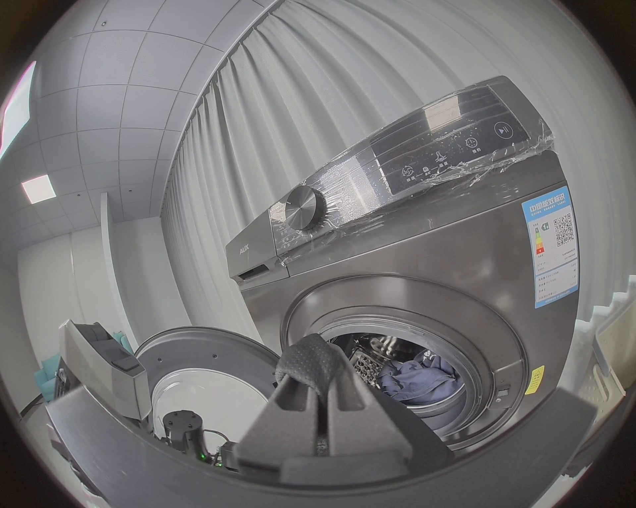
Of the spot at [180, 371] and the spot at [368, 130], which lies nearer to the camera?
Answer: the spot at [180, 371]
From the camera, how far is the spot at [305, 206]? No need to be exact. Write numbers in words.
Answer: twenty-one centimetres
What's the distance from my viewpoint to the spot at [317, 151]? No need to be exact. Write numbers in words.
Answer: seventy-six centimetres
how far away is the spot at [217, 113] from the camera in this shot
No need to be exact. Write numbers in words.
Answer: one hundred twenty-one centimetres
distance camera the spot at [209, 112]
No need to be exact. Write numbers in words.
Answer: one hundred thirty-one centimetres
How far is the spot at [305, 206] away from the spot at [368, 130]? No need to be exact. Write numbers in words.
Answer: sixty-four centimetres
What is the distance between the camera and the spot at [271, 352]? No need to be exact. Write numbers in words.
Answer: thirty-four centimetres
